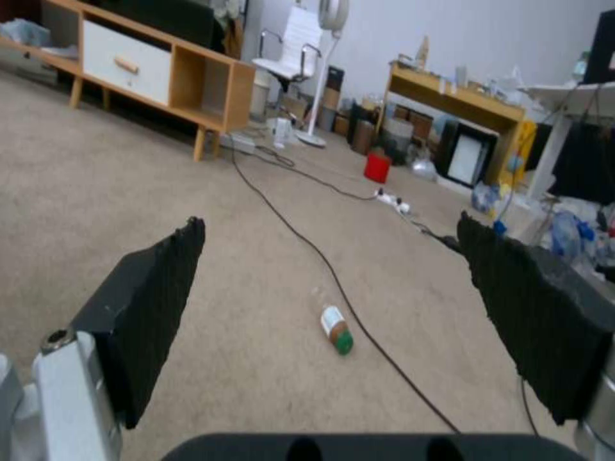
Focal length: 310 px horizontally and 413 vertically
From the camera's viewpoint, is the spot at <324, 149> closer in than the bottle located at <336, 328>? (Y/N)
N
